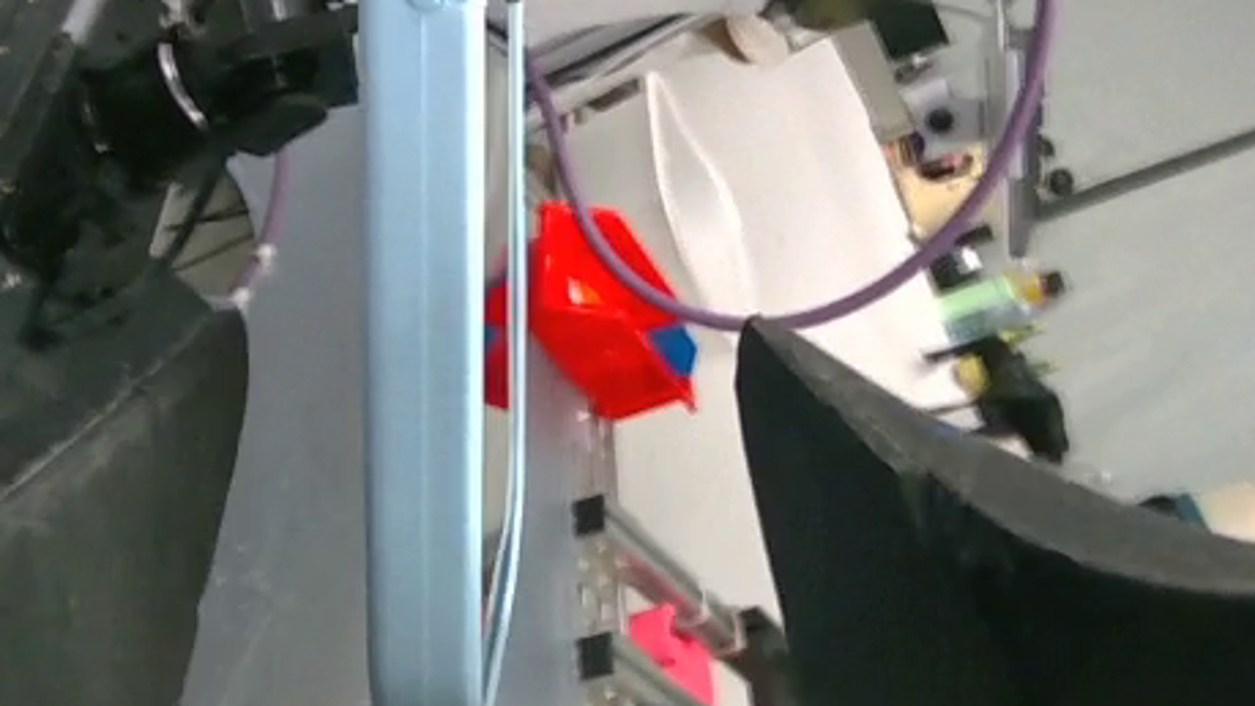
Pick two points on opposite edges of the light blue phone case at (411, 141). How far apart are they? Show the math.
True span ~ 1.1 cm
Edges: (367, 143), (482, 140)
Span in pixels = sqrt((482 - 367)**2 + (143 - 140)**2) = 115 px
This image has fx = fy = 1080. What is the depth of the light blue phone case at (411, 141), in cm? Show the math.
Depth = focal length * true span / span in pixels = 1080 * 1.1 / 115 = 10.3 cm
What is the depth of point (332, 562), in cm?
54.4
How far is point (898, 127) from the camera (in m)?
0.882
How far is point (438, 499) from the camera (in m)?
0.105
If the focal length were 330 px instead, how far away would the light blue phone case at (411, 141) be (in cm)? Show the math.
Depth = focal length * true span / span in pixels = 330 * 1.1 / 115 = 3.2 cm
